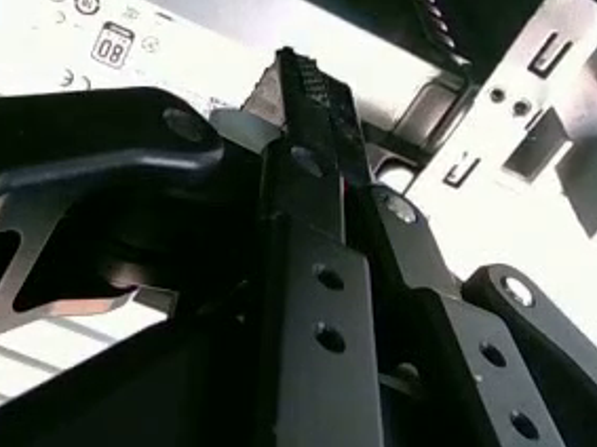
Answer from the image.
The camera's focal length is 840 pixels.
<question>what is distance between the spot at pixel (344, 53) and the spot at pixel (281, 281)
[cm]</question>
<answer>13.5 cm</answer>
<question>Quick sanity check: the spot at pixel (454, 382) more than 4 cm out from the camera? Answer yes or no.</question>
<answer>yes</answer>
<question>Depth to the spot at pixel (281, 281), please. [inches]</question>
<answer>3.6 in</answer>
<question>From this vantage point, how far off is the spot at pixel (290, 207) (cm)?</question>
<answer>11.2 cm</answer>
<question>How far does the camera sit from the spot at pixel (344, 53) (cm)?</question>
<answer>21.6 cm</answer>
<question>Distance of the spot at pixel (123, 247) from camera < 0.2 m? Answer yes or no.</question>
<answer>yes</answer>
